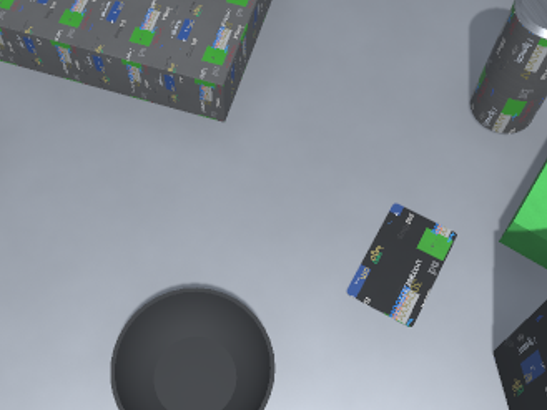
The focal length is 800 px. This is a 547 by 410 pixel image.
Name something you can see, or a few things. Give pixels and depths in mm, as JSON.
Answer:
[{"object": "bowl", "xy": [192, 370], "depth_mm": 566}, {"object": "can", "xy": [529, 55], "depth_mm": 564}]

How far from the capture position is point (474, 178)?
64.3 cm

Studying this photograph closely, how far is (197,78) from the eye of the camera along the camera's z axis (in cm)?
60.9

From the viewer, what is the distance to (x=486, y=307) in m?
0.597

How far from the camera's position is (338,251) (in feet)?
2.009

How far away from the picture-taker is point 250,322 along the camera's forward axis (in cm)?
55.8

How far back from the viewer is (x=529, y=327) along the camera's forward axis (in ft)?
1.670

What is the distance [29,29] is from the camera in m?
0.624

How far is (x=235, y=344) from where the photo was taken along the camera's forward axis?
57.1 cm
